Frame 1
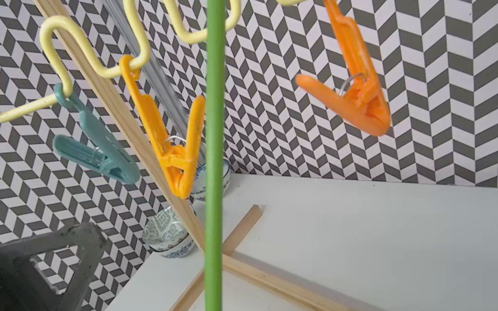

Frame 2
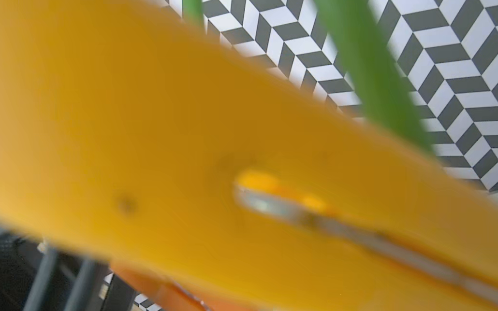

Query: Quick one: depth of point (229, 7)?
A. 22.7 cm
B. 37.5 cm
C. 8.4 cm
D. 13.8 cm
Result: B.
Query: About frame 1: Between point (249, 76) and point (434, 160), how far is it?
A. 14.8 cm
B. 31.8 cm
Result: B.
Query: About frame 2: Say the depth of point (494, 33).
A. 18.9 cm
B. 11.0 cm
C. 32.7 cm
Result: C.
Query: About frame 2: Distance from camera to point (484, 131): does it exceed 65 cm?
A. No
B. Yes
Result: A.
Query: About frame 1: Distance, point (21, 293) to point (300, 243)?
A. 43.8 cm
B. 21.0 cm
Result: A.
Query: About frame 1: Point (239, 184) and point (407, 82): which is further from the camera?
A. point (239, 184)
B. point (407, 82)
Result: A.
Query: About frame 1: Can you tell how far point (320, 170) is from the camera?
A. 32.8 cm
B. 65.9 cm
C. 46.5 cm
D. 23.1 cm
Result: B.
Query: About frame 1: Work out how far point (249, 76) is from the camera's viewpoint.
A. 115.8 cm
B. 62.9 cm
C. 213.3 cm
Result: B.
